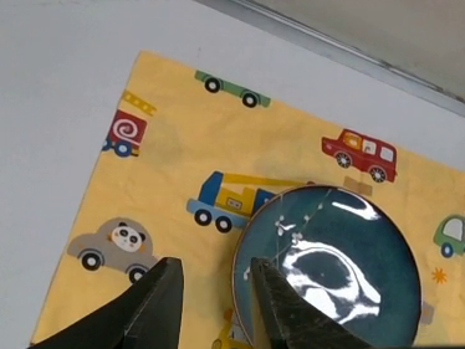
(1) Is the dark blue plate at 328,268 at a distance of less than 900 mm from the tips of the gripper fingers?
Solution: yep
